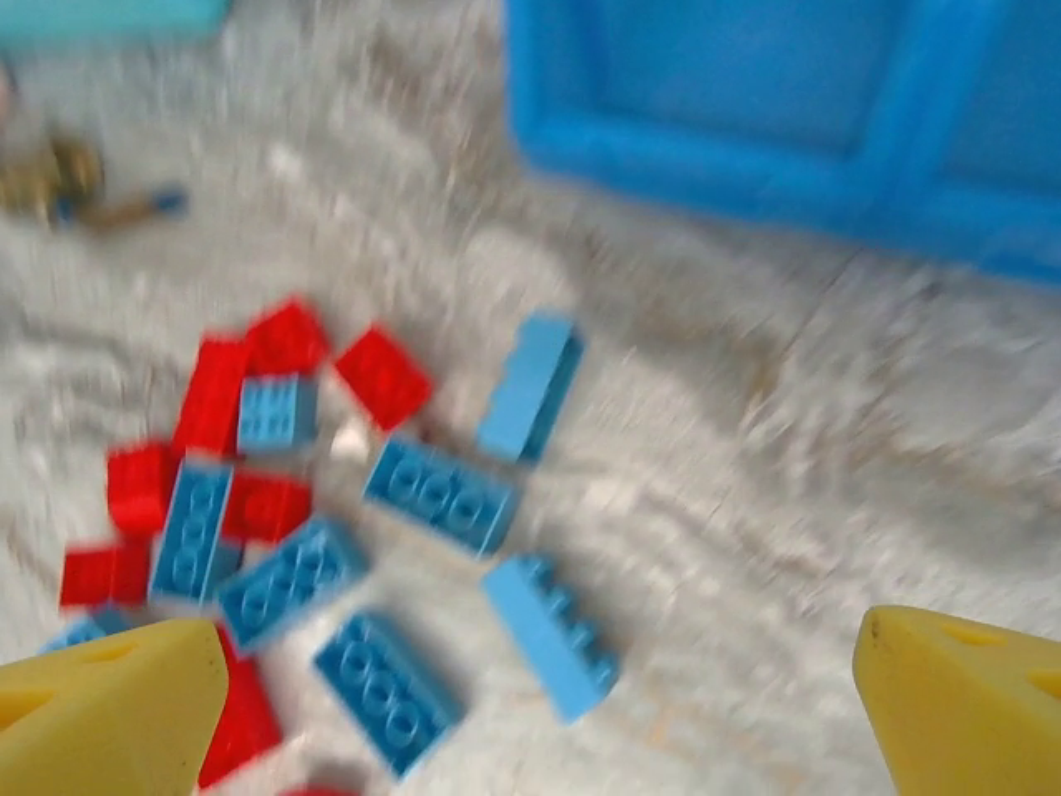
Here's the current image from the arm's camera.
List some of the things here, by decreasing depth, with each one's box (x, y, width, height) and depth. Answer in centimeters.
1. red toy brick: [106, 441, 73, 98]; 32.8 cm
2. red toy brick: [172, 337, 77, 119]; 32.8 cm
3. red toy brick: [247, 298, 83, 78]; 32.4 cm
4. red toy brick: [58, 541, 93, 66]; 31.6 cm
5. blue toy brick: [237, 376, 80, 77]; 31.6 cm
6. blue toy brick: [149, 459, 93, 146]; 30.9 cm
7. red toy brick: [222, 471, 90, 73]; 30.5 cm
8. red toy brick: [335, 325, 98, 106]; 30.4 cm
9. blue toy brick: [219, 516, 149, 139]; 29.6 cm
10. blue toy brick: [363, 436, 154, 121]; 28.1 cm
11. red toy brick: [197, 625, 85, 164]; 28.0 cm
12. blue toy brick: [477, 313, 107, 150]; 27.7 cm
13. blue toy brick: [315, 610, 148, 168]; 27.2 cm
14. blue toy brick: [482, 556, 136, 167]; 24.4 cm
15. teal plastic object: [507, 0, 554, 284]; 21.7 cm

